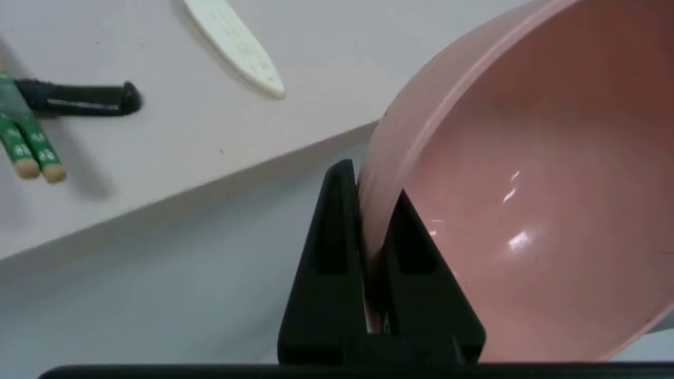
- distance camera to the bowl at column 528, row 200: 0.16 m
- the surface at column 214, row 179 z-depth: 0.17 m
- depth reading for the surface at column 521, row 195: 0.15 m
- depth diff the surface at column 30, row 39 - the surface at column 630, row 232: 0.06 m
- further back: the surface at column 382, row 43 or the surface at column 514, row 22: the surface at column 382, row 43
